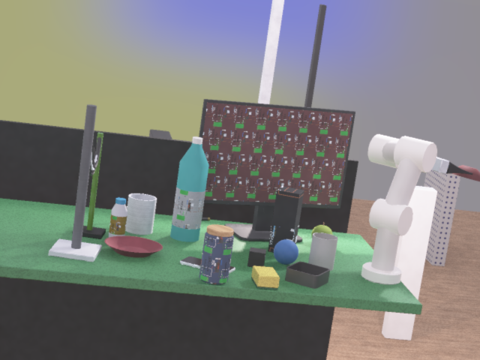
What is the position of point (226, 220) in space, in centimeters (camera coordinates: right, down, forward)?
(-4.8, 14.0, 391.3)

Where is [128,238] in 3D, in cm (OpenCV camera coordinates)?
(-32.2, 16.8, 324.7)

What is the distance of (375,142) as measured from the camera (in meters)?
3.431

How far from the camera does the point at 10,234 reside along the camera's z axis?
3.191 meters

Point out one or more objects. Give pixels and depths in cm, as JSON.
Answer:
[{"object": "ball", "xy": [286, 252], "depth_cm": 323.8}, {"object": "tray", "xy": [307, 274], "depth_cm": 308.1}]

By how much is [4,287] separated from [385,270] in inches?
54.53

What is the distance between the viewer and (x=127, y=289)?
392.1 centimetres

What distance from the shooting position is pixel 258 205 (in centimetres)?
355.3

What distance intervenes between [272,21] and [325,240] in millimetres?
3397

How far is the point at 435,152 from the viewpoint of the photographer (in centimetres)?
325.4

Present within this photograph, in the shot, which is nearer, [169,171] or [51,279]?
[51,279]

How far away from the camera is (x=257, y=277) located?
3011 mm

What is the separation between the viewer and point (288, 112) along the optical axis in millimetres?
3515

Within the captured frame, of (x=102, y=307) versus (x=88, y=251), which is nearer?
(x=88, y=251)

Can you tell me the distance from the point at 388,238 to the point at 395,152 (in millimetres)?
250

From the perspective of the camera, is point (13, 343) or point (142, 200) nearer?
point (142, 200)

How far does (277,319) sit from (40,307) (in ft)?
2.741

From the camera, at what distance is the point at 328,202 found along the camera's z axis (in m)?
3.649
